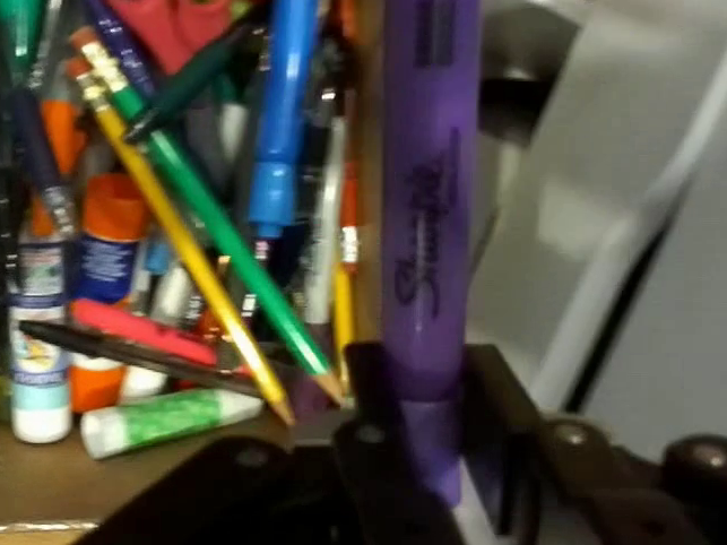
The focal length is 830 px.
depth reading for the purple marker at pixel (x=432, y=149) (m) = 0.148
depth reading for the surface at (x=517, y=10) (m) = 0.416
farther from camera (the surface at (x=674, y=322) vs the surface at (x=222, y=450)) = surface at (x=674, y=322)
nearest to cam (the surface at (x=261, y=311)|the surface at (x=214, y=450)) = surface at (x=214, y=450)
